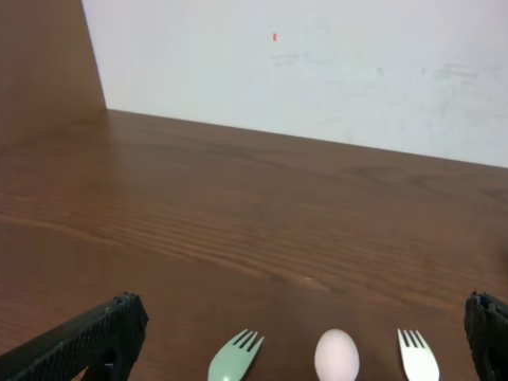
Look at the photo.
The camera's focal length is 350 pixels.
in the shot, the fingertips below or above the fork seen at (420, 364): Above.
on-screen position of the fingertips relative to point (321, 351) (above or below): Above.
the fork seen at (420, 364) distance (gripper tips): 0.207 meters.
